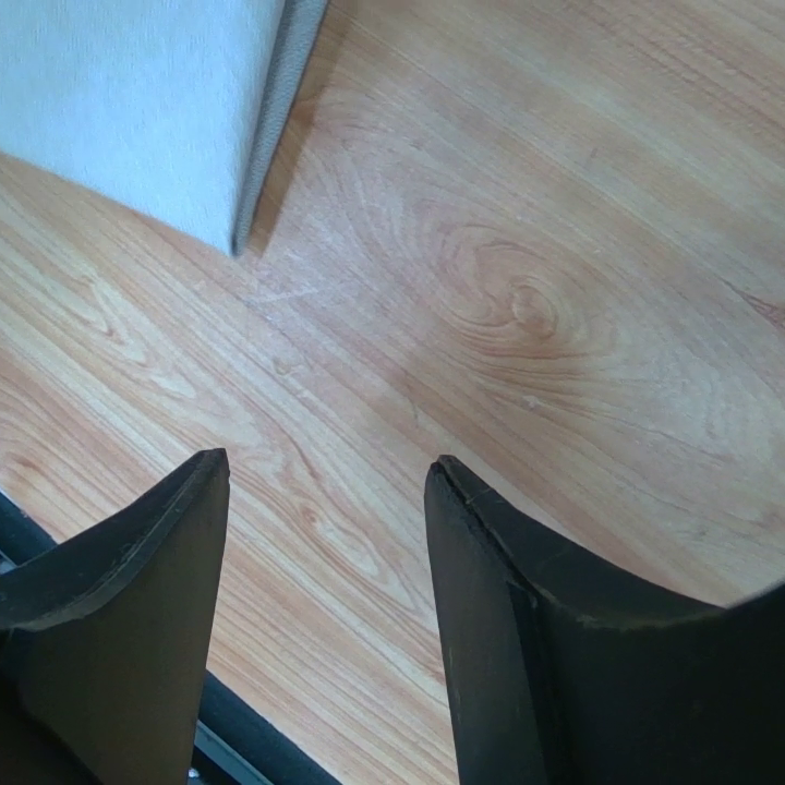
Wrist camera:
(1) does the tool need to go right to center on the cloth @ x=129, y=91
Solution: no
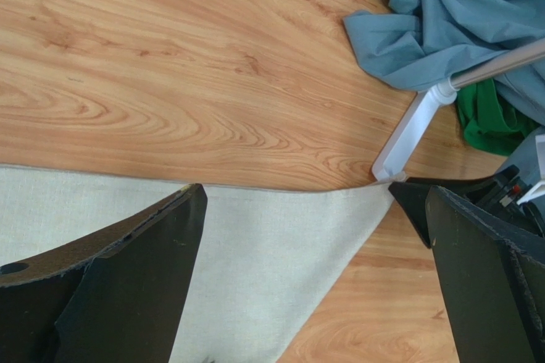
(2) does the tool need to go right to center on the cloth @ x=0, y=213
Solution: no
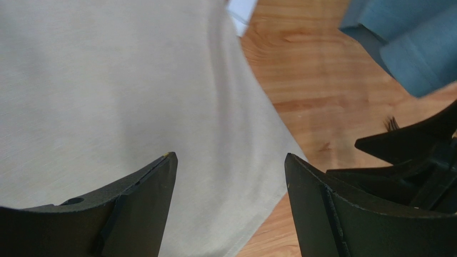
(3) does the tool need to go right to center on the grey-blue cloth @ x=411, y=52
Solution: yes
